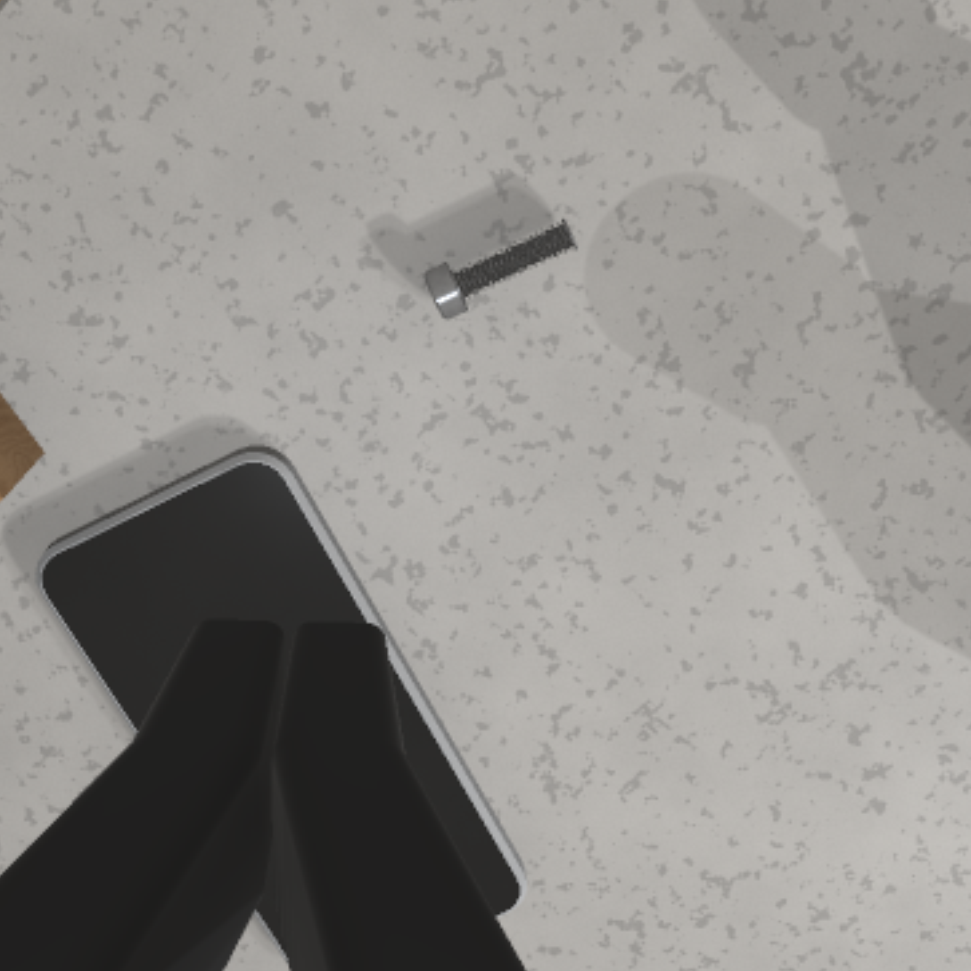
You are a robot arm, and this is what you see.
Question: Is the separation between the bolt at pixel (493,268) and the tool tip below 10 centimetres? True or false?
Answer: False

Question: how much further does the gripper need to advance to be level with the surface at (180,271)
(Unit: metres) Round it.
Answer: About 0.17 metres, forward only.

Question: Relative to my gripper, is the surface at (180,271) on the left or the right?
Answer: From what I can see, left.

